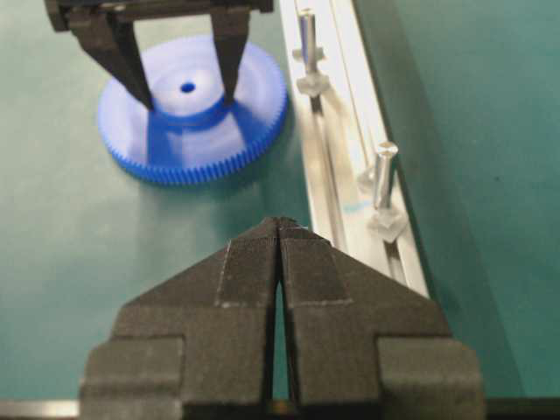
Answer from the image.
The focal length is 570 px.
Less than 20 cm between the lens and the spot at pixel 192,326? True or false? true
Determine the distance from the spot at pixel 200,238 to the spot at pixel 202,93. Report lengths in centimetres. approximately 11.3 cm
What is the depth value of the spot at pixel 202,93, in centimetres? approximately 42.1 cm
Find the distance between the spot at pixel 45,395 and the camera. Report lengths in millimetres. approximately 333 mm
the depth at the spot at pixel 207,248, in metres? approximately 0.376 m
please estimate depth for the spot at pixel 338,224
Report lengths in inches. approximately 13.9 in
